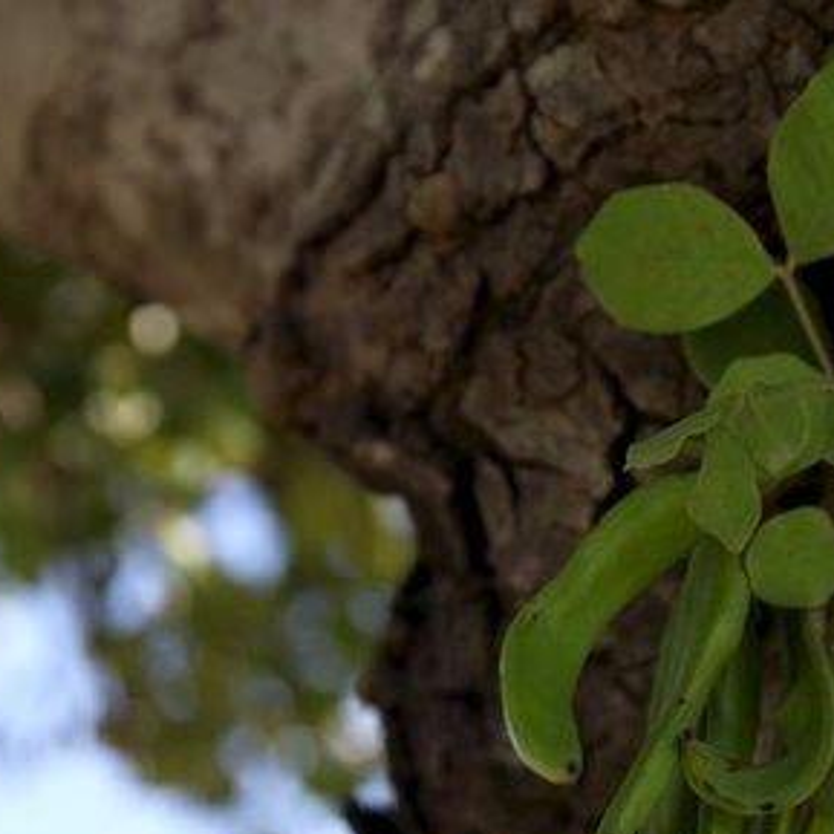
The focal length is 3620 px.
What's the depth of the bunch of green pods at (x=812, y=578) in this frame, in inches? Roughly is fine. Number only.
33
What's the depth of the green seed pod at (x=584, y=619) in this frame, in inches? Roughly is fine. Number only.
34
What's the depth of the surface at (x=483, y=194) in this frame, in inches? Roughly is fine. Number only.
39
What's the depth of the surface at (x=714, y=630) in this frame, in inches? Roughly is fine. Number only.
33
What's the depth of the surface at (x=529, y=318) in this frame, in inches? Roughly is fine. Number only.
39
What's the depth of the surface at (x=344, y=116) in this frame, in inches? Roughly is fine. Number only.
41
